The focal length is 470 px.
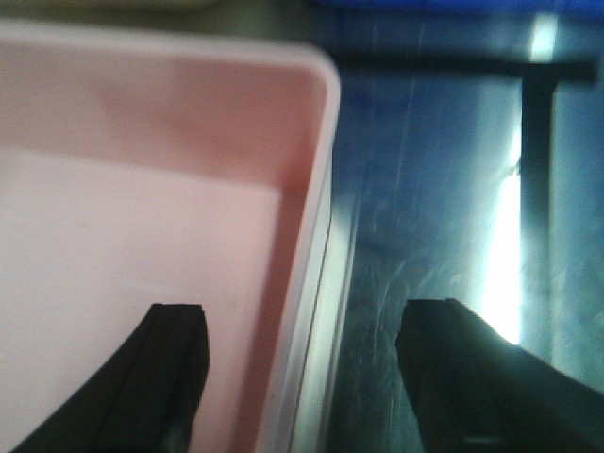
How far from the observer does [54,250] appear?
10.14 inches

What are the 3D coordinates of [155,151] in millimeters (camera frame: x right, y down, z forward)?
(-76, -32, 246)

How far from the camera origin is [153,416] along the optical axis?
0.08 m

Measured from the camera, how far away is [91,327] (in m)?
0.24

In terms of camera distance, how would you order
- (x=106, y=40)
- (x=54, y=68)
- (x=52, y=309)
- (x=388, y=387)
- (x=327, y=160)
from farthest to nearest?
(x=52, y=309) → (x=388, y=387) → (x=54, y=68) → (x=106, y=40) → (x=327, y=160)

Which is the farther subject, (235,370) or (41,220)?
(41,220)

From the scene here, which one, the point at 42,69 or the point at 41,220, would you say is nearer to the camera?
the point at 42,69

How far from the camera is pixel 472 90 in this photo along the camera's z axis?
0.911 feet

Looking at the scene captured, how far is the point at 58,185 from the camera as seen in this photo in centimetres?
27.1

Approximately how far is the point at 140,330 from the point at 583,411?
0.263ft

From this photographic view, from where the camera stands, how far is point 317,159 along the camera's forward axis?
0.14m

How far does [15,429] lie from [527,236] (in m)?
0.27

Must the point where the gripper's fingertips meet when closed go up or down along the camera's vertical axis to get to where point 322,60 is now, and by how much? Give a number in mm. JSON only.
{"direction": "up", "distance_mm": 81}

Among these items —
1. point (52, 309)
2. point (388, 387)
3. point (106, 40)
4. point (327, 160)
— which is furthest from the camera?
point (52, 309)

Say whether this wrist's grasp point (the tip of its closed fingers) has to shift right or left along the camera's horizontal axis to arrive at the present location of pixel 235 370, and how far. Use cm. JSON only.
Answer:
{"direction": "left", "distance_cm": 3.0}

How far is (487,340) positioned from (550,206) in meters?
0.18

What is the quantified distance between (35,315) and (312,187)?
18.9 centimetres

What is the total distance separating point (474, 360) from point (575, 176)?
20.3 cm

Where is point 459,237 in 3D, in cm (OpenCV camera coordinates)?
(8.4, 1.3, 24.6)

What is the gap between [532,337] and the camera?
8.87 inches

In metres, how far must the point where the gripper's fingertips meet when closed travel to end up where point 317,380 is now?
0.12

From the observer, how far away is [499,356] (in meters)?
0.09

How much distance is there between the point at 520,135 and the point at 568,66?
0.181ft

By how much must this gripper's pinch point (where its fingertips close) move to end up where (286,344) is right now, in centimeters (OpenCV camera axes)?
(-0.4, 1.0, 1.9)

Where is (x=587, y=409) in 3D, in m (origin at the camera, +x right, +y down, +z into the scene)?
(0.047, 0.032, 0.076)

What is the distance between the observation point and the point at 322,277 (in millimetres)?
238

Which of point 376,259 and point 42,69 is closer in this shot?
point 42,69
